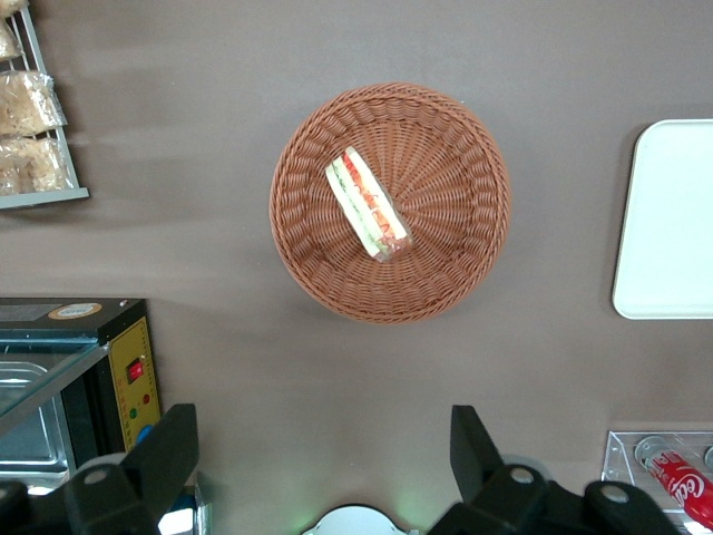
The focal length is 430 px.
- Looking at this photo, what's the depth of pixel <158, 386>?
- 66.4 cm
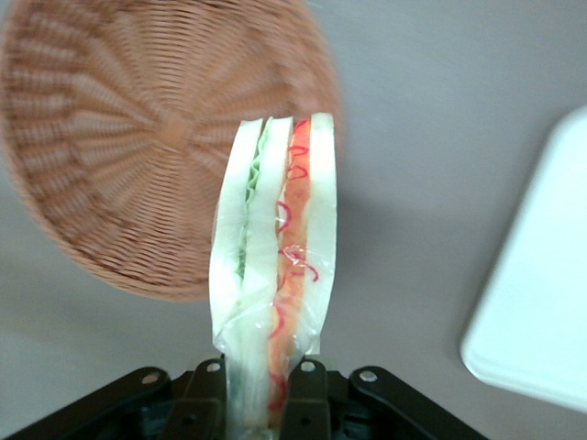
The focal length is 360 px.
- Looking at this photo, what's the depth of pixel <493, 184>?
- 31.6 cm
